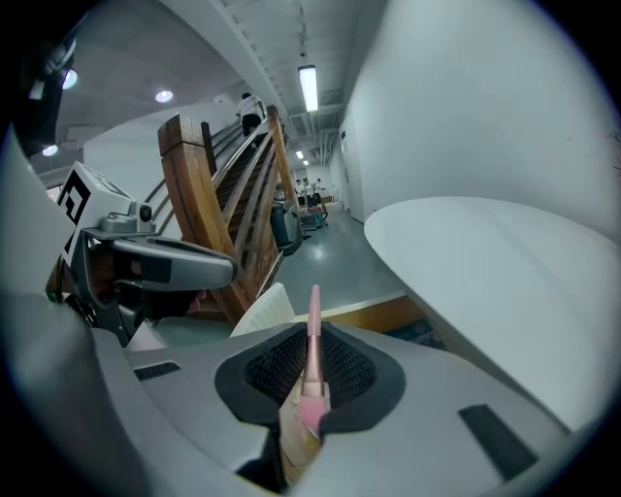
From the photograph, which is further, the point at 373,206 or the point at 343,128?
the point at 343,128

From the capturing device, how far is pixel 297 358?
89 millimetres

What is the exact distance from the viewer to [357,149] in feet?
6.773

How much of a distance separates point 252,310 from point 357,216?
3.187 metres

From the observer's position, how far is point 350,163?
2.662 metres

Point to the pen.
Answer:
(313,300)

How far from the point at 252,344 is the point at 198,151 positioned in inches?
33.07

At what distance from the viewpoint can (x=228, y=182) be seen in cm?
101.3

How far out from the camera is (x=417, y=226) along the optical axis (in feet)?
0.567

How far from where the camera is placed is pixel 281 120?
2.534 m

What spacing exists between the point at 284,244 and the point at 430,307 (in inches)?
82.16

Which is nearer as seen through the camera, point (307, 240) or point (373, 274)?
point (373, 274)

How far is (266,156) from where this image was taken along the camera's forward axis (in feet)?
5.505

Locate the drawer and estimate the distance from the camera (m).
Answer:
(391, 314), 0.250 m

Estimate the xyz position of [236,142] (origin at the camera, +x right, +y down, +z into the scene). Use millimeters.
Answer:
(-2190, -3014, 3184)

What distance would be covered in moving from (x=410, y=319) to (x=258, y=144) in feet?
7.272

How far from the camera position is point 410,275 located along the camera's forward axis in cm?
9.2

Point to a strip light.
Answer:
(309,87)

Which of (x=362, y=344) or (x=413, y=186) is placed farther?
(x=413, y=186)

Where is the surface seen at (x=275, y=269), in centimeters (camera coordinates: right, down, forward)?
(-48.2, 20.4, 168.4)
